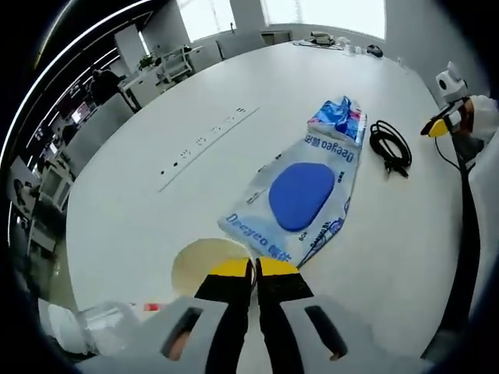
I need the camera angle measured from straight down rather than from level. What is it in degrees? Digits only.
35

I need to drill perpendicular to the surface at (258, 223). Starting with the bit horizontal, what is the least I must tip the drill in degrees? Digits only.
75

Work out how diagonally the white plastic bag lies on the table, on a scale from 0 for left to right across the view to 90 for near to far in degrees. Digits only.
56

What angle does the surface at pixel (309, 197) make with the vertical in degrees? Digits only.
87

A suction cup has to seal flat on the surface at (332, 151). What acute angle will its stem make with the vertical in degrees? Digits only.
35

